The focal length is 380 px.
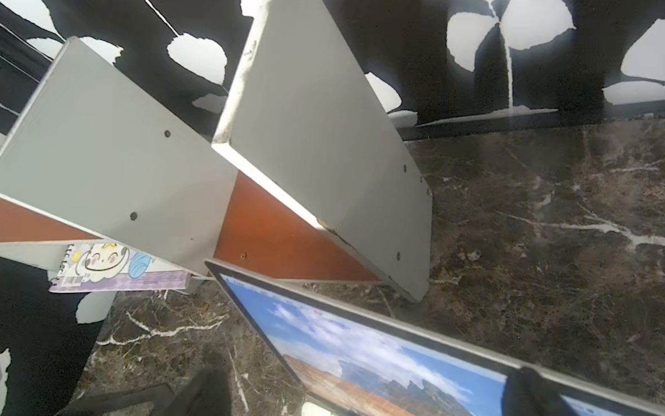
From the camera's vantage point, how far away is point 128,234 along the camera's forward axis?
40.7 cm

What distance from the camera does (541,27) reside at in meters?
0.390

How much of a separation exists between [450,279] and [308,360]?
237mm

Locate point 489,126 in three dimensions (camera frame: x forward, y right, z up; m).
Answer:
(0.525, 0.228, 0.110)

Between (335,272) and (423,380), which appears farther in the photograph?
(335,272)

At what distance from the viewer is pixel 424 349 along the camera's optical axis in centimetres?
18.6

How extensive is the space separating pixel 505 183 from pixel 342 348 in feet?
1.126

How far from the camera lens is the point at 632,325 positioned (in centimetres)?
37.0

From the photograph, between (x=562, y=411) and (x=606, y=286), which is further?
(x=606, y=286)

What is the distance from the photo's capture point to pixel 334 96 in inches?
11.15

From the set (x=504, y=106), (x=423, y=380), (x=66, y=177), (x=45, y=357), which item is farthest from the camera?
(x=45, y=357)

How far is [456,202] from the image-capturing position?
50.7cm

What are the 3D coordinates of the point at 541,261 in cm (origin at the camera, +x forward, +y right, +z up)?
(43.1, 24.3, -5.7)

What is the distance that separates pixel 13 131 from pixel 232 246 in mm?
241

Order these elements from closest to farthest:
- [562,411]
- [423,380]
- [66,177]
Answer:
[562,411], [423,380], [66,177]

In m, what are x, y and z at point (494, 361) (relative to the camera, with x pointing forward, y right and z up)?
(0.162, 0.069, -0.060)

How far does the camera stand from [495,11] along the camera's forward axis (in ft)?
1.264

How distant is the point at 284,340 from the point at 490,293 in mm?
265

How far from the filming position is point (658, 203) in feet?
1.290

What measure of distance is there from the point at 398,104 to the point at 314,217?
1.198 ft

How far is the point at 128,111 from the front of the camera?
1.320 ft

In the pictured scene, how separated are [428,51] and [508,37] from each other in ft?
0.314

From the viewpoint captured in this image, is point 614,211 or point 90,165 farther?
point 614,211
